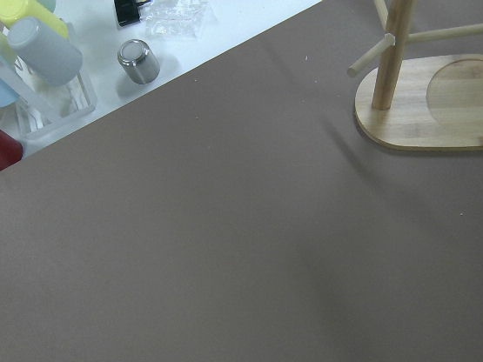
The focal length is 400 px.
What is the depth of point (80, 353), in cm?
47.0
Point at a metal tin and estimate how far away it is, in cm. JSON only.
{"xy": [137, 61], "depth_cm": 67.2}
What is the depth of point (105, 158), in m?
0.555
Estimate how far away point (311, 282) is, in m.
0.469
